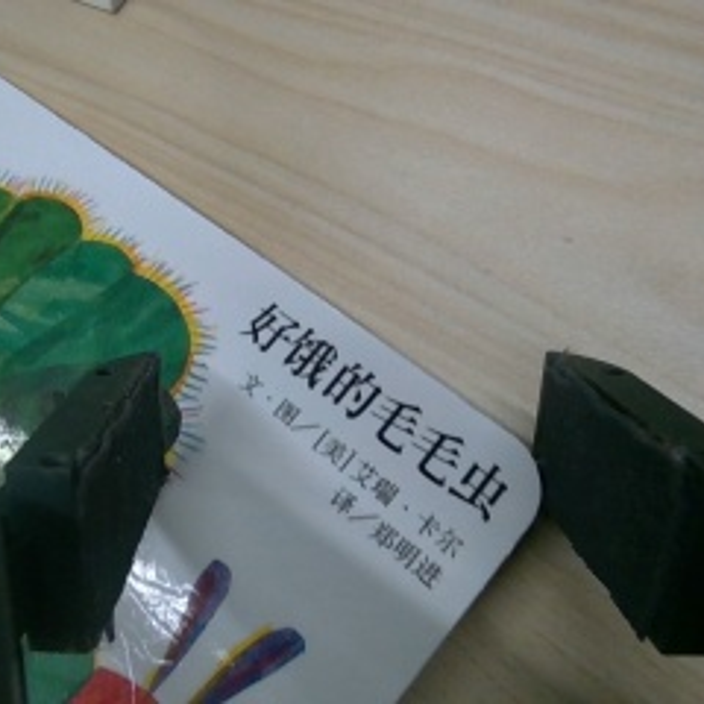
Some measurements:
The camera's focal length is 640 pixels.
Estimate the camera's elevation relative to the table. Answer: The lens's height over the table is 4.5 inches.
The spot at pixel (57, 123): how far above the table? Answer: The spot at pixel (57, 123) is 0.0 inches above the table.
